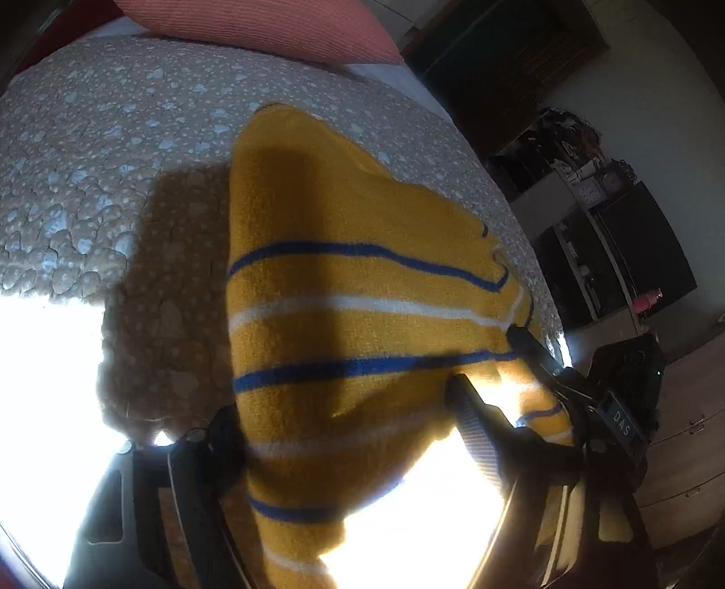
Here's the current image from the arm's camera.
From where the picture was taken, pixel (245, 97) is about 19.0 centimeters away.
The actual distance between pixel (245, 97) and pixel (438, 95) is close to 323.9 centimeters.
The z-distance from the camera to pixel (548, 370) is 14.0 centimeters.
The nearer to the camera, of pixel (529, 134) and pixel (298, 370), is pixel (298, 370).
In this image, the depth of pixel (397, 309) is roughly 10.4 centimeters.
The z-distance from the camera to pixel (339, 123) is 24.0 centimeters.
